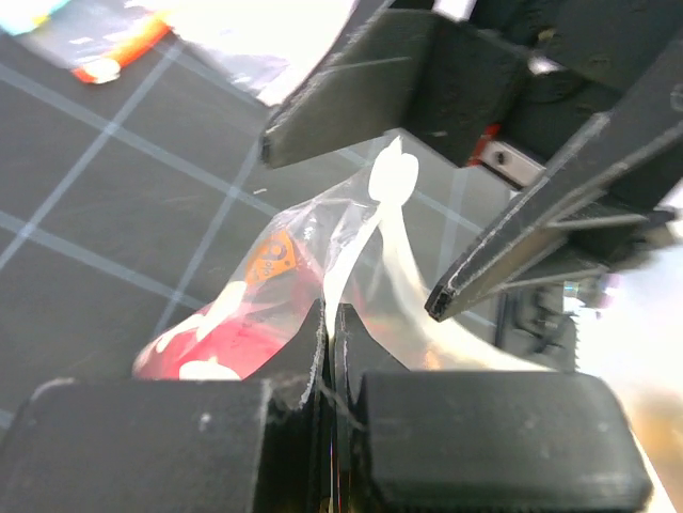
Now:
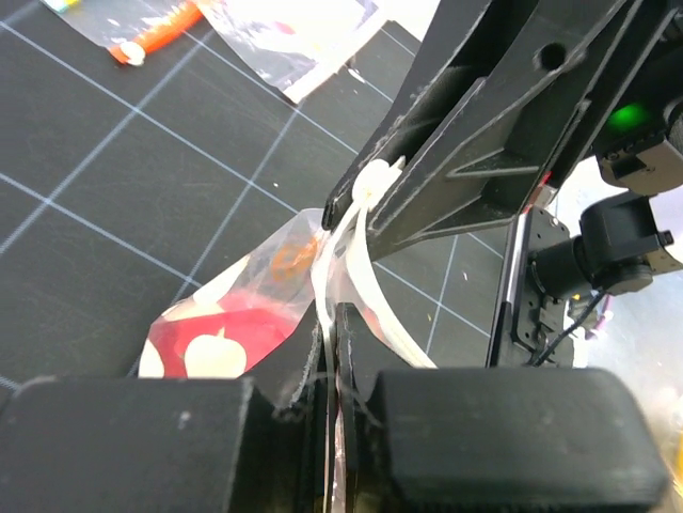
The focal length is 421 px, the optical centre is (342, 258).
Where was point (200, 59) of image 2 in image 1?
[171, 70]
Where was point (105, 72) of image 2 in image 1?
[73, 93]
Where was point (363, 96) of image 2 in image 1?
hidden
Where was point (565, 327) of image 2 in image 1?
[566, 310]
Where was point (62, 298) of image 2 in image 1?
[48, 328]
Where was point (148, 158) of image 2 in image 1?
[125, 177]
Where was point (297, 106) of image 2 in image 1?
[272, 109]
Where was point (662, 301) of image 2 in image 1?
[667, 271]
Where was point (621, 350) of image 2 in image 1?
[629, 324]
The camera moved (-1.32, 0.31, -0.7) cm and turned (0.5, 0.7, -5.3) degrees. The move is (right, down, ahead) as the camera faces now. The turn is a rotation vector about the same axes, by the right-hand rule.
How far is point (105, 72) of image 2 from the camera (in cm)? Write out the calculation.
In image 1: (73, 93)
Lens distortion: small
Corrected for the turn = (73, 93) rotated by (-0.5, -0.7, 5.3) degrees = (83, 72)
Disparity in x = 83 - 105 = -22 px
Pixels from centre = 83 - 342 = -259 px
Depth = (focal length * move right - pixels from centre * move ahead) / disparity = (421 * (-1.32) - (-259) * (-0.7)) / (-22) = (-555.72 - 181.3) / (-22) = -737.02 / (-22) = 33.5 cm
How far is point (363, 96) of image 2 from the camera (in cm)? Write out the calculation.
In image 1: hidden, so can't triangulate
Estimated depth: about 47.4 cm
